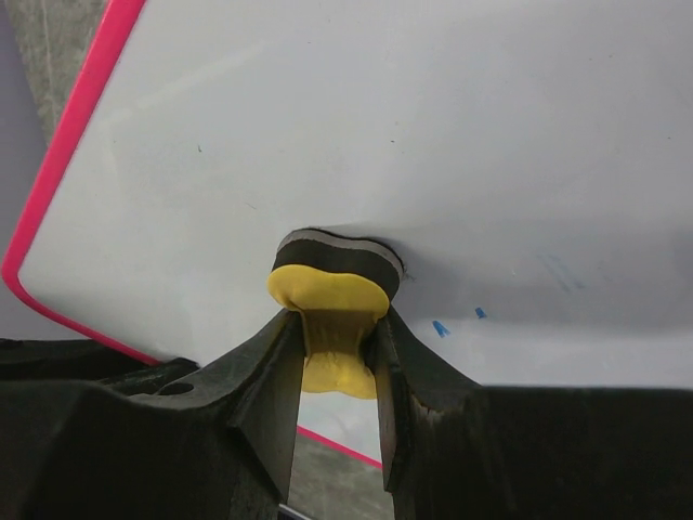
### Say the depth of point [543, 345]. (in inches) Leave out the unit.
6.2

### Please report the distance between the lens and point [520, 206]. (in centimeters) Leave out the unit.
11.3

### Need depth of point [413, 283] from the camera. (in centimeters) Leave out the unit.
14.0

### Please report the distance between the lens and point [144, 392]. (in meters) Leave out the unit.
0.189

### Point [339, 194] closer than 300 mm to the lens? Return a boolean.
true

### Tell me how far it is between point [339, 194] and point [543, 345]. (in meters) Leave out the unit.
0.097

